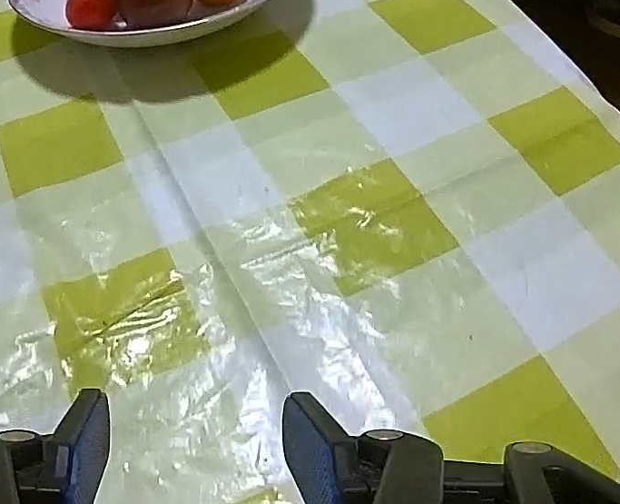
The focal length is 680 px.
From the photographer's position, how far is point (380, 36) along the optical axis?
1.164 feet

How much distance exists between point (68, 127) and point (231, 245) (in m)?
0.112

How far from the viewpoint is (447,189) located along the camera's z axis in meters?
0.289

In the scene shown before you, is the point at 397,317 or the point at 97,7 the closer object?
the point at 397,317

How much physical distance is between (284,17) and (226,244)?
0.162 m

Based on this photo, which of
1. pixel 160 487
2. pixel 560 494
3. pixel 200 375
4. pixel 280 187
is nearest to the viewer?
pixel 560 494

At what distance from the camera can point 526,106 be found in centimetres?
32.1

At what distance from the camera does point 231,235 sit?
0.896 feet

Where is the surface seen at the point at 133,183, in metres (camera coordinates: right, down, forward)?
(-0.078, -0.030, 0.290)

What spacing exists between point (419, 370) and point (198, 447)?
0.083 m

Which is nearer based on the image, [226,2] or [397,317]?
[397,317]

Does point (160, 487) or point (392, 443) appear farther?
point (160, 487)

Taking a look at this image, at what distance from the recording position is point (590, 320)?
25.0cm

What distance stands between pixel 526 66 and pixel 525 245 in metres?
0.119

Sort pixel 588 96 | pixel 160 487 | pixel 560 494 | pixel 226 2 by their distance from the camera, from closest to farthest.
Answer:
pixel 560 494 → pixel 160 487 → pixel 588 96 → pixel 226 2

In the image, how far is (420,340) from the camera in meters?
0.246

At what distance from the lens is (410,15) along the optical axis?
0.366 m

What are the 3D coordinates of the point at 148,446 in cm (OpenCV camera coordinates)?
(-5.3, 6.6, 21.7)

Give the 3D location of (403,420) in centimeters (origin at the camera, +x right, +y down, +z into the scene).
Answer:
(3.3, 5.8, 22.6)

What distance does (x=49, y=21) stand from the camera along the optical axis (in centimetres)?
34.2

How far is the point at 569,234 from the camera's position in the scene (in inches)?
10.80

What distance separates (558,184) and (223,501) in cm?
19.7

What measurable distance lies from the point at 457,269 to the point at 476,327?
27mm
